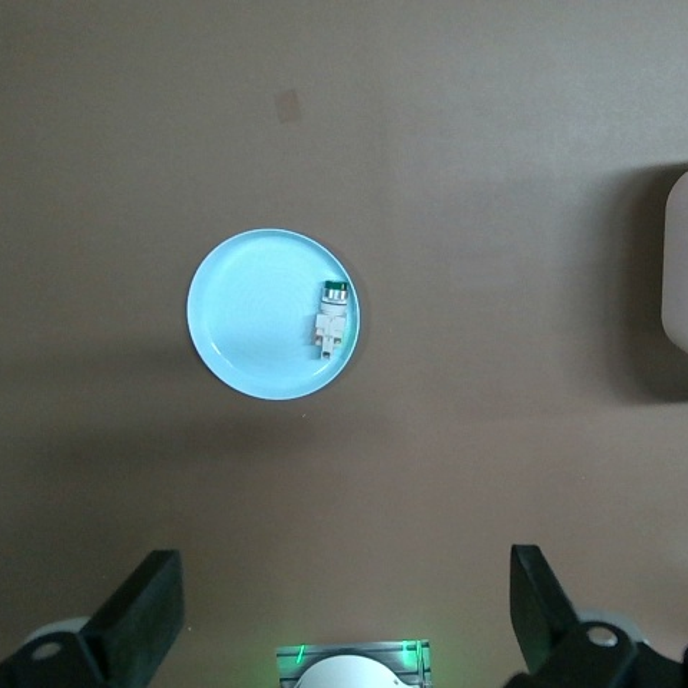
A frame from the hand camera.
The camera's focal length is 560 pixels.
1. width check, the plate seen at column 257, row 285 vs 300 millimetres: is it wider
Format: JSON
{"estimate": false}
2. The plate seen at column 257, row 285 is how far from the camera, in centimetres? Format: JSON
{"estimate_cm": 59.9}
